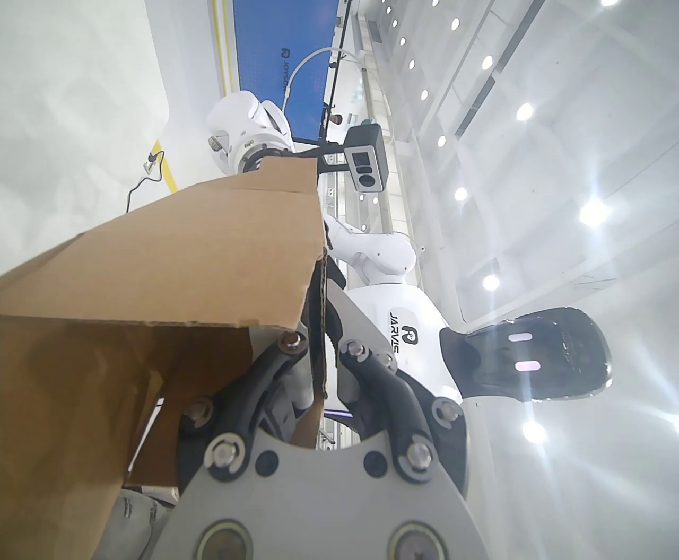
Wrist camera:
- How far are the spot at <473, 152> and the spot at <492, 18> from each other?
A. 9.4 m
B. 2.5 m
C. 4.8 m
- B. 2.5 m
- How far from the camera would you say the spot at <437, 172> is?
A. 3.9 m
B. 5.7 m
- B. 5.7 m
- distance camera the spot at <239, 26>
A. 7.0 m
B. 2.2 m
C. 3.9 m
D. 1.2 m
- B. 2.2 m
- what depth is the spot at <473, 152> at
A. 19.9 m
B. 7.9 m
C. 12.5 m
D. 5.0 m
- D. 5.0 m
